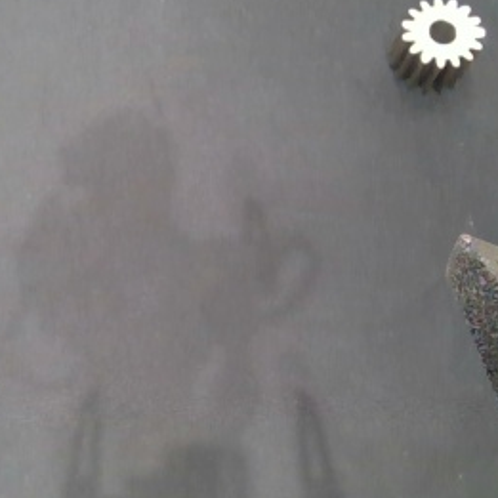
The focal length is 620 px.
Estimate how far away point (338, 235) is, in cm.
33.2
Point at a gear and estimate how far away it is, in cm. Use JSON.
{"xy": [435, 48], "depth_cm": 32.5}
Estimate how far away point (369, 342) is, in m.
0.318
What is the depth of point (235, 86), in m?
0.354
